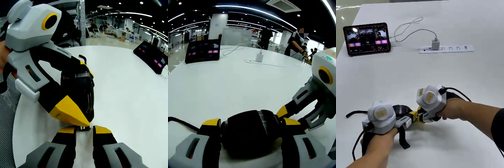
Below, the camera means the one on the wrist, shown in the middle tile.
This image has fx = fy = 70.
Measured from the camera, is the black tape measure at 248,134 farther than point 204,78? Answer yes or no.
no

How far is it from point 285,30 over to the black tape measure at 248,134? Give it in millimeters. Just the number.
6523

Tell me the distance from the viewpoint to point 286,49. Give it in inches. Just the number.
52.6

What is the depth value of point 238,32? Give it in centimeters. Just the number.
88.0

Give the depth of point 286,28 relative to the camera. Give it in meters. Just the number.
3.902

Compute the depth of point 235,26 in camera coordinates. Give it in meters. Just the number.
4.595

